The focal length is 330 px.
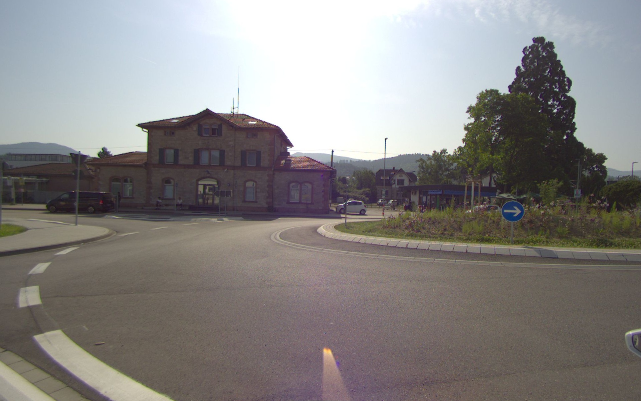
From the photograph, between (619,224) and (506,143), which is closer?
(619,224)

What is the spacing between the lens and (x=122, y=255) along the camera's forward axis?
929 cm

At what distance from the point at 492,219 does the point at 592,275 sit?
640cm

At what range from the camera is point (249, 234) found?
1479cm

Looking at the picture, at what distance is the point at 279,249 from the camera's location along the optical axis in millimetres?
9980

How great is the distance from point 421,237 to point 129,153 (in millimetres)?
37867

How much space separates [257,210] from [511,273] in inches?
1167

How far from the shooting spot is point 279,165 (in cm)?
3506

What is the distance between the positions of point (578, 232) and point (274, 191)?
28.1 m

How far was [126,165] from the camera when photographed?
35986 mm

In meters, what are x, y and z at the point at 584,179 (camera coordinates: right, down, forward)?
(50.20, -4.29, 63.05)

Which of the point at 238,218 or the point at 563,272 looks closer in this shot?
the point at 563,272

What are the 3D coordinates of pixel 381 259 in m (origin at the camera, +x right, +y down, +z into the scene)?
(1.46, 1.34, 8.18)

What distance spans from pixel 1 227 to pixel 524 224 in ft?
70.5

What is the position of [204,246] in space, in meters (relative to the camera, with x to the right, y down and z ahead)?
(-3.97, 1.40, 11.00)

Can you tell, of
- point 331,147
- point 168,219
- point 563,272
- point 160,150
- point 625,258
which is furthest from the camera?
point 331,147

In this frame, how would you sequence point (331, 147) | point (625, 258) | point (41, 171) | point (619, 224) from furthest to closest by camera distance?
point (331, 147)
point (41, 171)
point (619, 224)
point (625, 258)

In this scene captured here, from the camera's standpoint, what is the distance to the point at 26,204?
34880 mm

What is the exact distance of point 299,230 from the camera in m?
16.0

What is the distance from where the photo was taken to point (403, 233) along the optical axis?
13026 millimetres

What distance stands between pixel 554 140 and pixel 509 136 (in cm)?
567

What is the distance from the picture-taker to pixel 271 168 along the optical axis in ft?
115

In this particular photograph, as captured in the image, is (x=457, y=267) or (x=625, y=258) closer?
(x=457, y=267)
